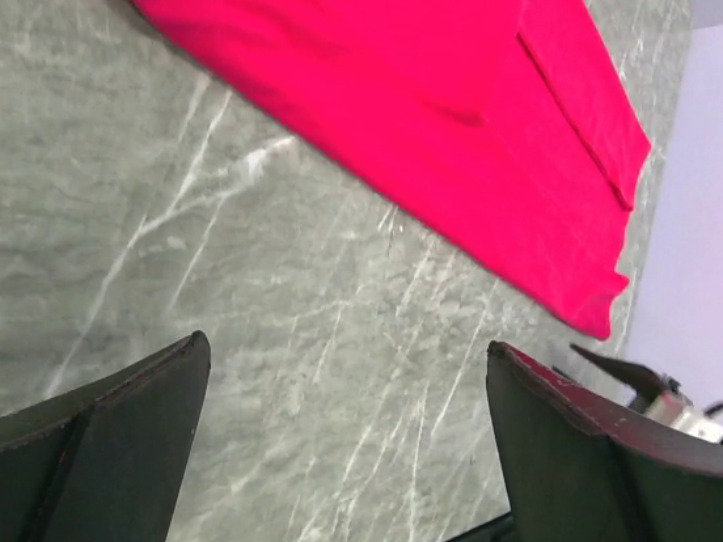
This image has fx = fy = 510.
How far would I have to move to get from the surface at (321, 39) to the surface at (621, 352) in a straight line (centimeters)? Just the number. -> 68.6
Of the two, the surface at (312, 186) and the surface at (397, 278), which is closest to the camera? -> surface at (312, 186)
Who's farther from the camera here, the surface at (621, 352) or the surface at (370, 170)? -> surface at (621, 352)
What is the distance between the camera and the surface at (70, 0) (centimeters)? Just the number. -> 18.9
is the camera less than 13 centimetres away from the surface at (321, 39) -> no
